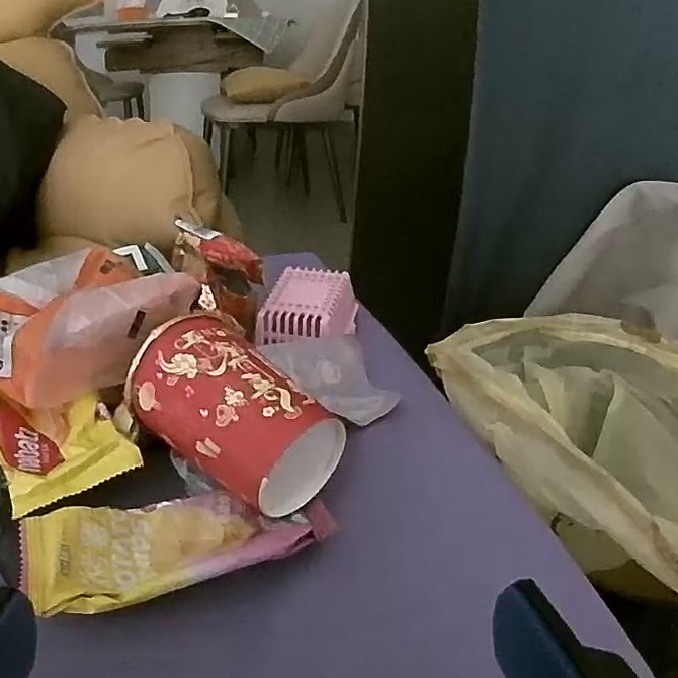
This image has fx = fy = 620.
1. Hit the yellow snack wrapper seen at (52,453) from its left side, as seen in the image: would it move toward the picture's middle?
Yes
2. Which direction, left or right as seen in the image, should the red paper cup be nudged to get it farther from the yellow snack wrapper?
Right
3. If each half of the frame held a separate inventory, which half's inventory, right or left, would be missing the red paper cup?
Right
